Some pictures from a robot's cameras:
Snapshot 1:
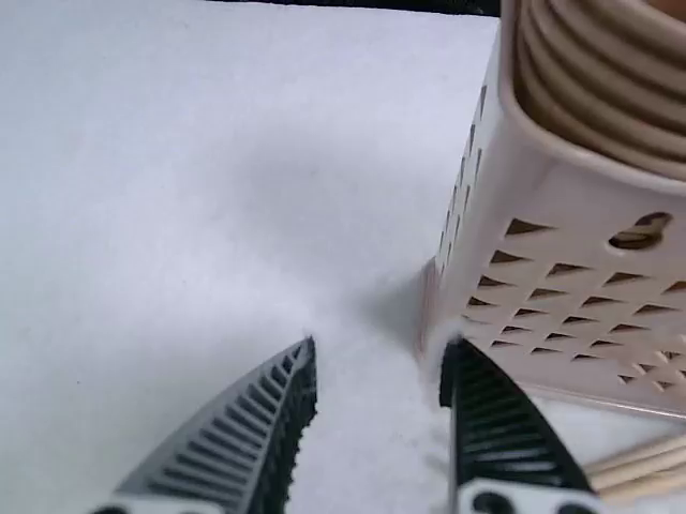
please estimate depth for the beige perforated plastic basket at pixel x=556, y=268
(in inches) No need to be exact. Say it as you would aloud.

five inches

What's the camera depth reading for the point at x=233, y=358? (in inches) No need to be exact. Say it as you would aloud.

nine inches

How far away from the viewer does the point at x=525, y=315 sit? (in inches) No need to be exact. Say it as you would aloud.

six inches

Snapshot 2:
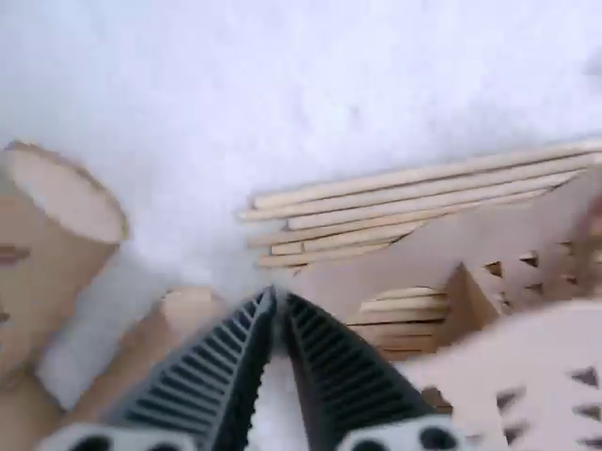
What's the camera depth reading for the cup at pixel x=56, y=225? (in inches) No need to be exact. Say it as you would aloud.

six inches

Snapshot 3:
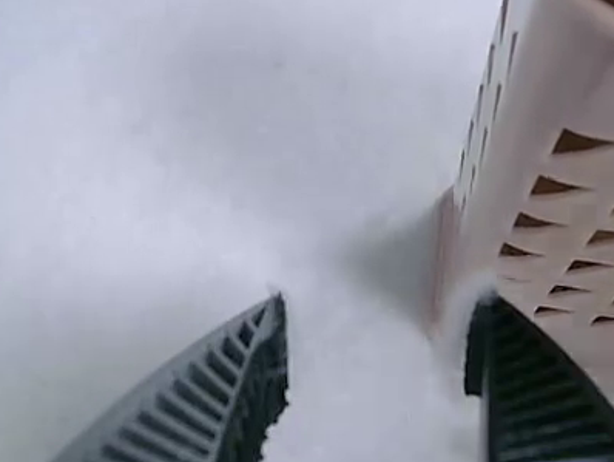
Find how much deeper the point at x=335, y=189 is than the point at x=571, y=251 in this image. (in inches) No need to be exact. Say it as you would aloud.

four inches

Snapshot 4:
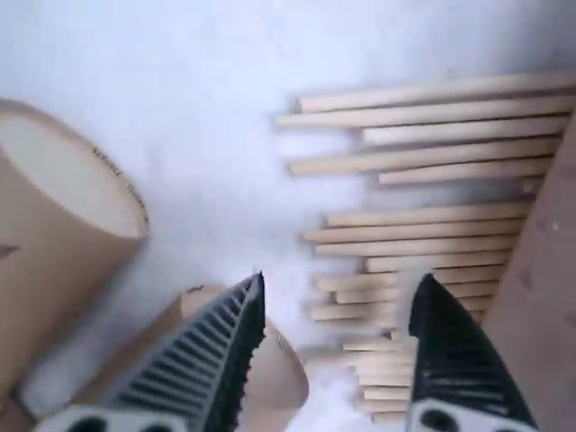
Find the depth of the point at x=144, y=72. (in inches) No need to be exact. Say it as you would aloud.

five inches

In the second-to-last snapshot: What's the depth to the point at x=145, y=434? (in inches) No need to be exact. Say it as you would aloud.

four inches

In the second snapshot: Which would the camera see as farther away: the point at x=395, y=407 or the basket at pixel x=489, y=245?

the basket at pixel x=489, y=245

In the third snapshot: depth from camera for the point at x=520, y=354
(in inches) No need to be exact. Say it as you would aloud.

four inches

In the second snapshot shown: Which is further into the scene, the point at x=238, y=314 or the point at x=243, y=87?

the point at x=243, y=87

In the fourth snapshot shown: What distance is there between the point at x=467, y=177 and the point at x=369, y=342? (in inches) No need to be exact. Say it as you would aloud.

three inches

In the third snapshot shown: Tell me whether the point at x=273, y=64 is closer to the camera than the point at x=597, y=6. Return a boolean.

false

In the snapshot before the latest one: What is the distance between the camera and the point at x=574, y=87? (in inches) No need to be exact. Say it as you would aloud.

four inches

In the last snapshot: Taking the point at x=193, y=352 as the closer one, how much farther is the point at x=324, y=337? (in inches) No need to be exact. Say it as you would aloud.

three inches

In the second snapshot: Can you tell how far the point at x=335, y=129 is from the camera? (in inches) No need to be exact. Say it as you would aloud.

seven inches

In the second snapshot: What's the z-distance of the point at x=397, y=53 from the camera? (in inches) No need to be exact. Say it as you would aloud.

six inches

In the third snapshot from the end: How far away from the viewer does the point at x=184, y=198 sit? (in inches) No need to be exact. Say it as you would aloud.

seven inches

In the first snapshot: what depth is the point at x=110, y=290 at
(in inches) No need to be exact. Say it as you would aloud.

ten inches

